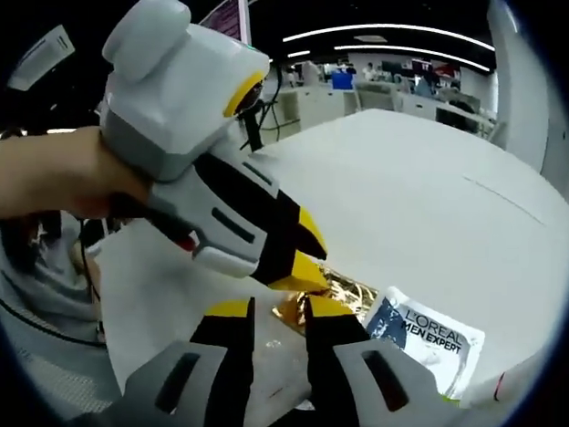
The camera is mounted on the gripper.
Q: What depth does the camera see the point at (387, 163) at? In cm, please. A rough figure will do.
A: 32
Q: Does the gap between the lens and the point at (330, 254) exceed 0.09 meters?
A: yep
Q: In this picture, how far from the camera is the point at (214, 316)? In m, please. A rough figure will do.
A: 0.08
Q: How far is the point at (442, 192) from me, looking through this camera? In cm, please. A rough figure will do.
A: 23
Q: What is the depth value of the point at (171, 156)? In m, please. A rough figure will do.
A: 0.06
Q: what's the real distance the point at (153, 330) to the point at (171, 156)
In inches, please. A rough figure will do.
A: 7
